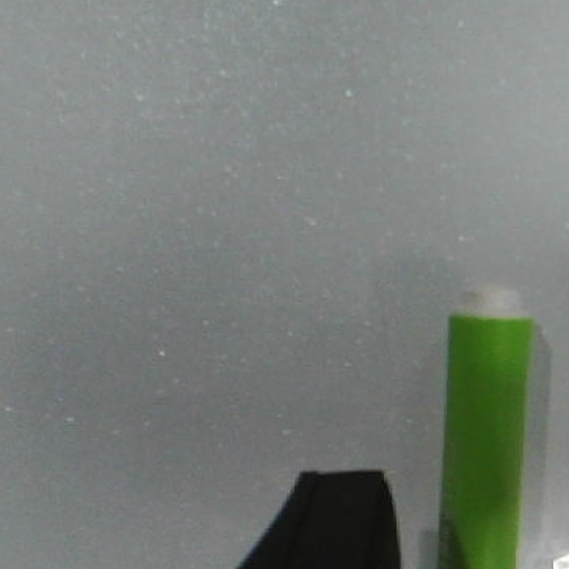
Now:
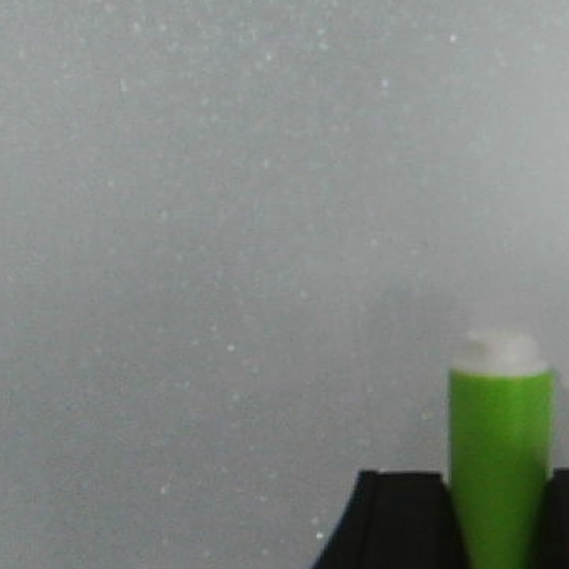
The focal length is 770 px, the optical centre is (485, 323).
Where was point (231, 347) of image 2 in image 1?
[246, 315]
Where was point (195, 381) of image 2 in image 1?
[213, 348]
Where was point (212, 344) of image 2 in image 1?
[228, 312]
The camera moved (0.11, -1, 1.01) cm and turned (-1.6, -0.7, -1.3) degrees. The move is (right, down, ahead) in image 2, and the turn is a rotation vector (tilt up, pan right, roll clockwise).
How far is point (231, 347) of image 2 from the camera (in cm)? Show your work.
Same point in image 1: (246, 315)
Lens distortion: small
Without the rotation = (246, 315) rotated by (1.6, 0.7, 1.3) degrees = (257, 288)
Parallax in y = 288 - 347 = -59 px
Pixels from centre = 288 - 323 = -35 px
Depth = (focal length × move down - pixels from centre × move ahead) / parallax = (770 × (-1) - (-35) × 1.01) / (-59) = (-770 - (-35.35)) / (-59) = -734.65 / (-59) = 12.5 cm
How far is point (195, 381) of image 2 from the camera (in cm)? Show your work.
Same point in image 1: (213, 348)
Lens distortion: small
Without the rotation = (213, 348) rotated by (1.6, 0.7, 1.3) degrees = (223, 320)
Parallax in y = 320 - 381 = -61 px
Pixels from centre = 320 - 323 = -3 px
Depth = (focal length × move down - pixels from centre × move ahead) / parallax = (770 × (-1) - (-3) × 1.01) / (-61) = (-770 - (-3.03)) / (-61) = -766.97 / (-61) = 12.6 cm
